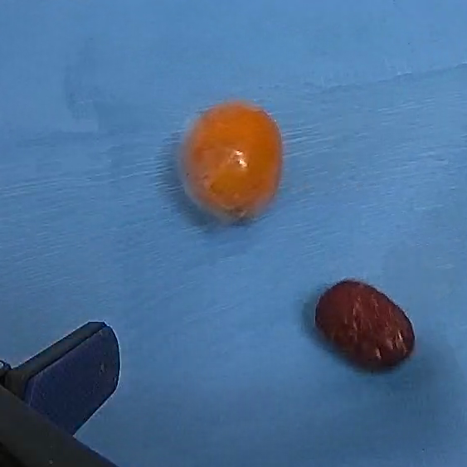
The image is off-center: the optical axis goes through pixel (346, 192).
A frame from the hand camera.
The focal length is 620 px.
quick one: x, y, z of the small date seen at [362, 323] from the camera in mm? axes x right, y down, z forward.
(12, 44, 183)
